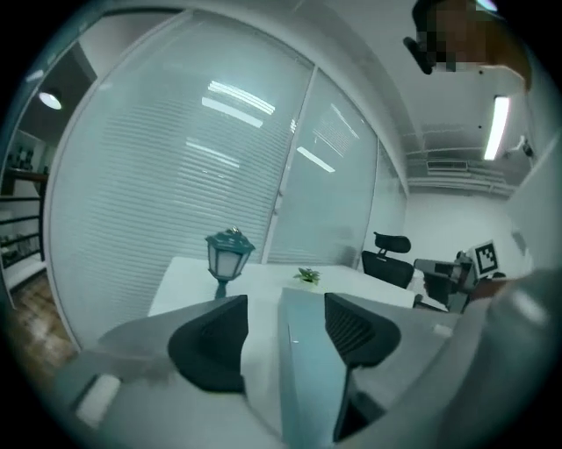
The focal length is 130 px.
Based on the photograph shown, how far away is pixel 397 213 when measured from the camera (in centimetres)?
186.7

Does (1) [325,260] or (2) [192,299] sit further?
(1) [325,260]

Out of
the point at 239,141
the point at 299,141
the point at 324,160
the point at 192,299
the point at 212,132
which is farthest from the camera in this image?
the point at 324,160

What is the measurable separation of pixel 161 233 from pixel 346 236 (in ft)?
3.831

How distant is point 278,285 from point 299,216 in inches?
16.13

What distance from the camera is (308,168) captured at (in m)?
0.722

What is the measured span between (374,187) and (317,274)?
127.5 cm

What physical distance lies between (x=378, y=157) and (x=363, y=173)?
1.513 ft

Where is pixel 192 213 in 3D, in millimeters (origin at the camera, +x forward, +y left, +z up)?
(448, 352, 54)

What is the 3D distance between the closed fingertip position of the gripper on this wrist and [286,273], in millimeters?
508

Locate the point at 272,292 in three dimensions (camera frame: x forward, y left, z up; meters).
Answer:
(0.388, 0.037, -0.202)

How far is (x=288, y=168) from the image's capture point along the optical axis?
0.639m

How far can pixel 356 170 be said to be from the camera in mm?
1005

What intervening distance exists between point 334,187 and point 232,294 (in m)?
0.860

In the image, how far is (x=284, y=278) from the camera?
0.526m

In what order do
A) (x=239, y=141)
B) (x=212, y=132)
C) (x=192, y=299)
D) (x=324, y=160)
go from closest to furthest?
1. (x=192, y=299)
2. (x=212, y=132)
3. (x=239, y=141)
4. (x=324, y=160)

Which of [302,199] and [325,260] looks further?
[325,260]

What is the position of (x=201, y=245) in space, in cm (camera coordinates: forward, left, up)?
(48.0, 33.3, -7.4)

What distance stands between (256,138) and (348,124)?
87.7 cm

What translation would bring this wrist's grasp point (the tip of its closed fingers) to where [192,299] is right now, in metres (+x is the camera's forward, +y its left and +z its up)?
(0.136, 0.217, -0.111)

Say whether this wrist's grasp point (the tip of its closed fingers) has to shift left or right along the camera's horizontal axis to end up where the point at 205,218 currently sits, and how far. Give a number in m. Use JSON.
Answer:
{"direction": "left", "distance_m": 0.321}

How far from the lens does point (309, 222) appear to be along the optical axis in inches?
30.92

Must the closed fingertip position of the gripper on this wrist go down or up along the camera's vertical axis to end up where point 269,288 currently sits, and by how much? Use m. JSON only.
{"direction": "down", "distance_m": 0.145}

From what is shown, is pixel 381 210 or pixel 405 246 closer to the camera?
pixel 405 246

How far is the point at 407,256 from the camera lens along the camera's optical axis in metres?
1.695

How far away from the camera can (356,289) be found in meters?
0.557

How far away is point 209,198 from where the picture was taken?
18.80 inches
